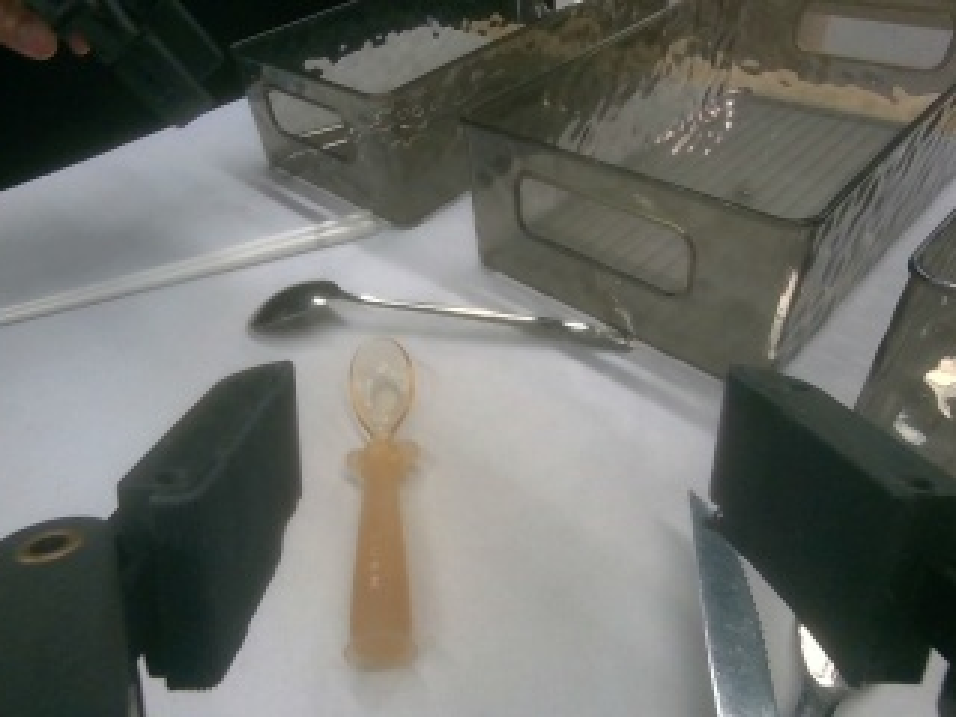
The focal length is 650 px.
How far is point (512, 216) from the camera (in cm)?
28.9
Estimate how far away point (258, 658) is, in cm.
19.6
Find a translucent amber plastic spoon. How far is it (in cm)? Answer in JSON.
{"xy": [380, 649], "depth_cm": 18.4}
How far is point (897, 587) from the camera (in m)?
0.071
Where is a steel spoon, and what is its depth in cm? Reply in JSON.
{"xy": [300, 300], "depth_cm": 32.0}
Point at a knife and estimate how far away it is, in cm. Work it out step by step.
Location: (730, 622)
Opposite edges: (702, 610), (750, 602)
Size in the image = √((750 − 702)² + (610 − 602)²) = 49 px
True size ≈ 1.3 cm
Depth = focal length × true size / size in the image = 650 × 1.3 / 49 = 17.2 cm
